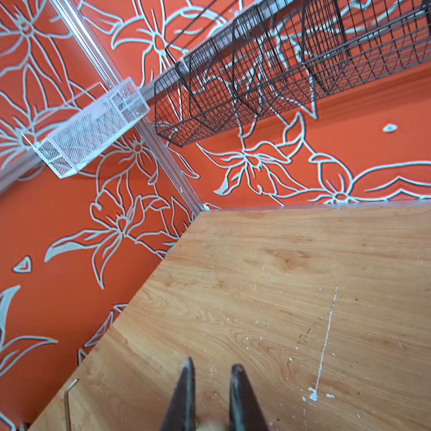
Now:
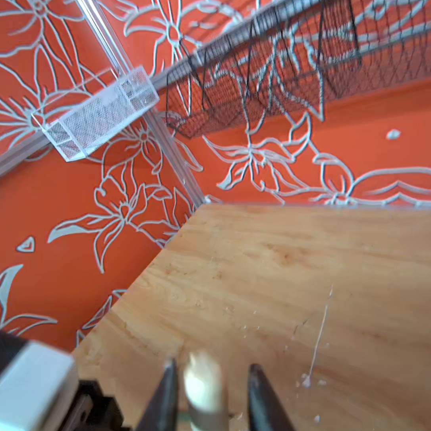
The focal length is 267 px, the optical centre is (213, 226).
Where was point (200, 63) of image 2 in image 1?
[187, 69]
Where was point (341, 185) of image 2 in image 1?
[340, 184]
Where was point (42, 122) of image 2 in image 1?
[33, 141]
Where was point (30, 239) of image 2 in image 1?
[27, 259]
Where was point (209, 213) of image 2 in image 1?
[209, 221]
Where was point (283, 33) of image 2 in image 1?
[268, 33]
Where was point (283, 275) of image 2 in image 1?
[284, 281]
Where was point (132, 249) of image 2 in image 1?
[131, 262]
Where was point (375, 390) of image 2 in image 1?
[387, 402]
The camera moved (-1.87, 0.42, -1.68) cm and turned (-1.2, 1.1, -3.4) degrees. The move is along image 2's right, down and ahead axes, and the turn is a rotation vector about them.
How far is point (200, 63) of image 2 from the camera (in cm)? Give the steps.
In image 1: (187, 69)
Lens distortion: small, but non-square pixels can throw off triangulation
Depth by eye ≈ 59.5 cm
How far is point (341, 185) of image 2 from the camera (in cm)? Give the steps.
In image 1: (340, 184)
Lens distortion: small
Corrected for the turn = (340, 184) rotated by (1.2, -1.1, 3.4) degrees = (337, 186)
Shift in x = 337 - 341 = -4 px, too small to triangulate
Depth by eye ≈ 61.7 cm
